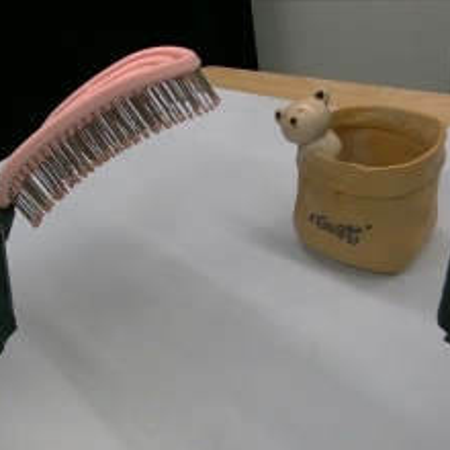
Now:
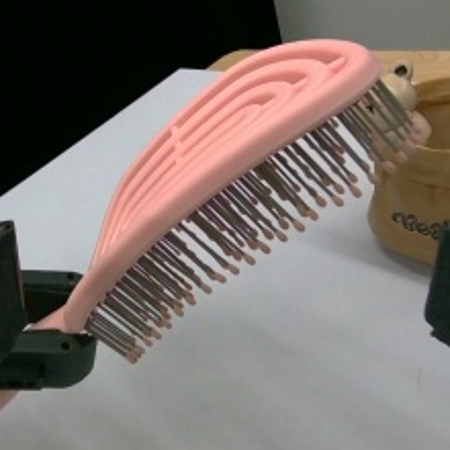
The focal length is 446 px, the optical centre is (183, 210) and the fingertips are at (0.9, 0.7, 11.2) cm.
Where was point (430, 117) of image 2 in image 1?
[346, 137]
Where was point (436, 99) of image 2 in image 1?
[354, 123]
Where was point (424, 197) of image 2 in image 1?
[332, 201]
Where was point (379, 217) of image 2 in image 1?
[300, 218]
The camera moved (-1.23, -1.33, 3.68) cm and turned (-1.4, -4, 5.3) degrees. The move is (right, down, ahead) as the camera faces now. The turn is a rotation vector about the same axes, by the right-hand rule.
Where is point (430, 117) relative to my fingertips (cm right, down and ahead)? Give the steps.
Match in image 1: (346, 137)
Lens distortion: small
Corrected for the turn = (346, 137) rotated by (1.4, 4, -5.3) degrees = (375, 107)
Parallax in x = 375 − 430 = -55 px
Pixels from centre = 375 − 183 = 192 px
Depth = (focal length × move right − pixels from centre × move ahead) ÷ parallax = (446 × (-1.23) − 192 × 3.68) ÷ (-55) = (-548.58 − 706.56) ÷ (-55) = -1255.14 ÷ (-55) = 22.8 cm
Right of the camera = (x − centre x) × depth ÷ focal length = (430 − 183) × 22.8 ÷ 446 = 12.6 cm
Down from the camera = (y − centre y) × depth ÷ focal length = (117 − 210) × 22.8 ÷ 446 = -4.8 cm
Offset = (right, down, depth) − fingertips = (12.6, -4.8, 22.8) − (0.9, 0.7, 11.2) = (11.7, -5.5, 11.6) cm
Would the fingertips close on that exact spot? no
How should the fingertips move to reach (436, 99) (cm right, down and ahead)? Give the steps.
Match in image 1: (354, 123)
Lens distortion: small
Corrected for the turn = (354, 123) rotated by (1.4, 4, -5.3) degrees = (382, 91)
Parallax in x = 382 − 436 = -54 px
Pixels from centre = 382 − 183 = 199 px
Depth = (focal length × move right − pixels from centre × move ahead) ÷ parallax = (446 × (-1.23) − 199 × 3.68) ÷ (-54) = (-548.58 − 732.32) ÷ (-54) = -1280.9 ÷ (-54) = 23.7 cm
Right of the camera ≈ 13.6 cm
Down from the camera ≈ -6.0 cm
Offset = (right, down, depth) − fingertips = (13.6, -6.0, 23.7) − (0.9, 0.7, 11.2) = (12.7, -6.7, 12.5) cm
Would the fingertips close on that exact spot? no
